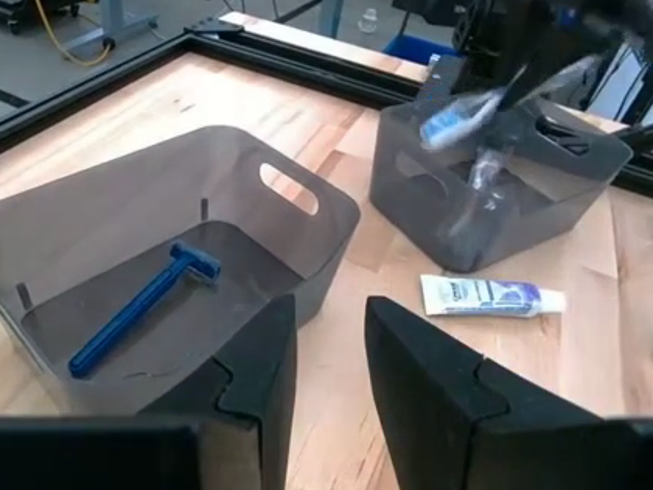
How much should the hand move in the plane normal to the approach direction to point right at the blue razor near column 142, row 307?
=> Left: 10.1 centimetres and down: 9.3 centimetres
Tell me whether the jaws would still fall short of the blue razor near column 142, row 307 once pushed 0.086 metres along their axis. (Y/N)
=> Y
